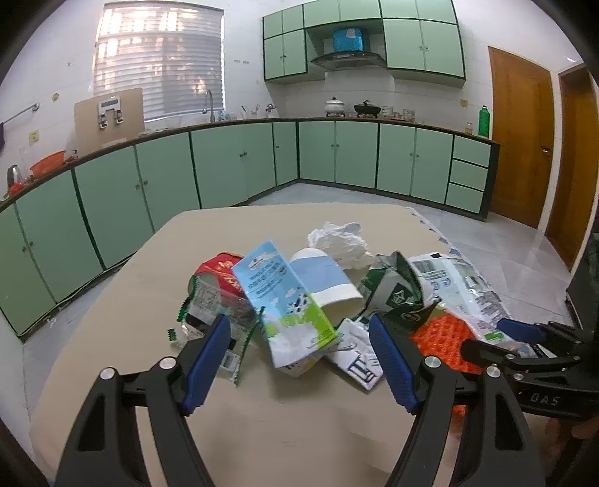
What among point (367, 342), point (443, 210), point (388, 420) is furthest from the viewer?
point (443, 210)

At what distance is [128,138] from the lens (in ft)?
3.567

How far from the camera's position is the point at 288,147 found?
7.494 ft

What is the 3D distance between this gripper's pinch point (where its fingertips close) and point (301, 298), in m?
0.040

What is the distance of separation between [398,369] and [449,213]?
2.215 metres

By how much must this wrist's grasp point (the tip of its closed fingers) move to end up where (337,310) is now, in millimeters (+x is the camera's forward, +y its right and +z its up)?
(53, 31, -11)

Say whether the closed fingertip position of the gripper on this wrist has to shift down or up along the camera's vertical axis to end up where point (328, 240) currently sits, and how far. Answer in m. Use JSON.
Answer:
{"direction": "up", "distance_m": 0.052}

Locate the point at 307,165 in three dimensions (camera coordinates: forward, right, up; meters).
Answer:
(2.462, 0.078, 1.009)

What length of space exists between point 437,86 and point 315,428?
2840 mm

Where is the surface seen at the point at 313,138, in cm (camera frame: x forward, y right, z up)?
(225.8, 14.3, 125.7)

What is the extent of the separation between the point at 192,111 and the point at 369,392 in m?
2.396

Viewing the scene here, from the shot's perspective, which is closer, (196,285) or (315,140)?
(196,285)

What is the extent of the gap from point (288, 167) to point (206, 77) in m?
1.370

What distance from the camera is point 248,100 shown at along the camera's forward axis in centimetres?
217.2

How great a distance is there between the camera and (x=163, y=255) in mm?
329

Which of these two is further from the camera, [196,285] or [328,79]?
[328,79]

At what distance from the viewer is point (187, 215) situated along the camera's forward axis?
0.475 meters

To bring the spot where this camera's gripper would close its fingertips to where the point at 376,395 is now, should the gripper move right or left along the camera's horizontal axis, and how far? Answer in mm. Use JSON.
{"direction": "right", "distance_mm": 58}

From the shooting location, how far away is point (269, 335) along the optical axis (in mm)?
164

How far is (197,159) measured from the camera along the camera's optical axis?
1449mm

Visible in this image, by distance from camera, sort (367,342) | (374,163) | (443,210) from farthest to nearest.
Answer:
(374,163)
(443,210)
(367,342)

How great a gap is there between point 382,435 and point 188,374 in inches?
5.29

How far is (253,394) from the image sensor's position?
0.149 metres

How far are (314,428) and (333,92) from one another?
3057mm

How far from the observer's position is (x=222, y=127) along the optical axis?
59.87 inches

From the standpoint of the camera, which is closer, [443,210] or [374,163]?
[443,210]

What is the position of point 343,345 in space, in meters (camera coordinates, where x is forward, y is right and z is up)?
(0.168, 0.034, -0.071)
